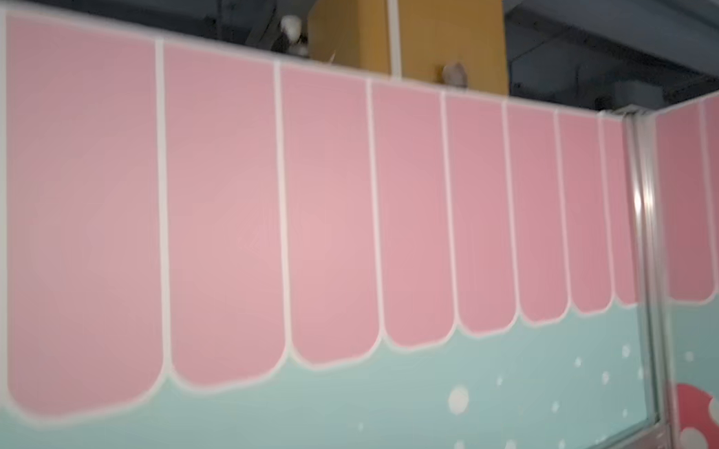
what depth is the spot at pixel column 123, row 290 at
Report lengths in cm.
44.2cm

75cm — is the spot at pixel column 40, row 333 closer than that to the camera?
Yes

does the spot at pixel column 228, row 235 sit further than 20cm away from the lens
Yes

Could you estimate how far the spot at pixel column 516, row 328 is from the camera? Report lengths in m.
0.613m

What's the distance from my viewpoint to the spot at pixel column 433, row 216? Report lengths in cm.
57.8cm

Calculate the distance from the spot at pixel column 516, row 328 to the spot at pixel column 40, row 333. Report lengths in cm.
50.1cm

